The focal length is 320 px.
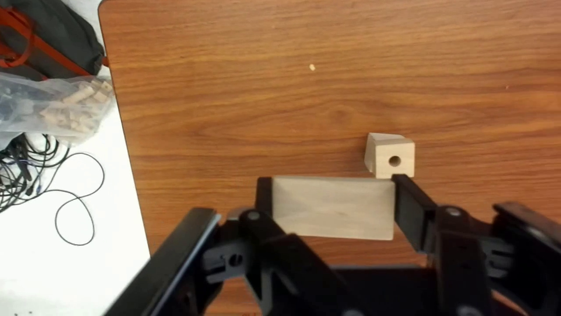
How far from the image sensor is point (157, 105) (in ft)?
1.020

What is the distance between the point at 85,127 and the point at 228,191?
37.74 inches

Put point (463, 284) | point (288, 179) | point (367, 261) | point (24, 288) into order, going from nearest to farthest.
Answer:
point (463, 284) < point (288, 179) < point (367, 261) < point (24, 288)

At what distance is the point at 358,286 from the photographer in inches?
3.47

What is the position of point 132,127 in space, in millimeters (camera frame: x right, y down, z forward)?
(-148, -30, 320)

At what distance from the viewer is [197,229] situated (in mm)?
110

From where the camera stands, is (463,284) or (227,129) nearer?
(463,284)

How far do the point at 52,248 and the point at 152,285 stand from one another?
1.570 metres

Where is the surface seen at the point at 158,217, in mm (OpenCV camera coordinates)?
(-131, 64, 347)

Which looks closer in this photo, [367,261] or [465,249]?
[465,249]

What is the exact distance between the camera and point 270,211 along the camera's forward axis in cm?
12.9

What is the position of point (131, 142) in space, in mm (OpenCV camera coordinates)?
(-150, -16, 325)

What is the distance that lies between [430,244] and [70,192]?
4.627 feet

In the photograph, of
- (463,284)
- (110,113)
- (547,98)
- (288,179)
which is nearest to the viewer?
(463,284)

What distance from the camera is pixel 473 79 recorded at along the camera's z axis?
0.279m

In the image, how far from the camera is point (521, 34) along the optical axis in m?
0.265

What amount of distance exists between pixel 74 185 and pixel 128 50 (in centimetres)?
114.5

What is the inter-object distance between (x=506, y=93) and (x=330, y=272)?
0.925 feet

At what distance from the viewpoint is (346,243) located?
1.112 feet

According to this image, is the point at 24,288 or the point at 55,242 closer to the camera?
the point at 55,242

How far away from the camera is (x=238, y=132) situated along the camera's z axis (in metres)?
0.311

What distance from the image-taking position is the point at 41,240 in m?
1.318

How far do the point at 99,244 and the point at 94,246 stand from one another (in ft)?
0.095
